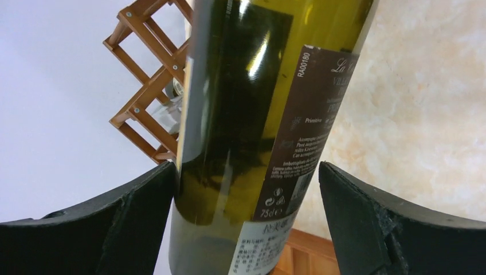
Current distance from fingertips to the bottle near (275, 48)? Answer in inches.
3.3 in
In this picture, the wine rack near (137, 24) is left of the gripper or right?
left
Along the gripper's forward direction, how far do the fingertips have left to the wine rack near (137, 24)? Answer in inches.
12.3 in
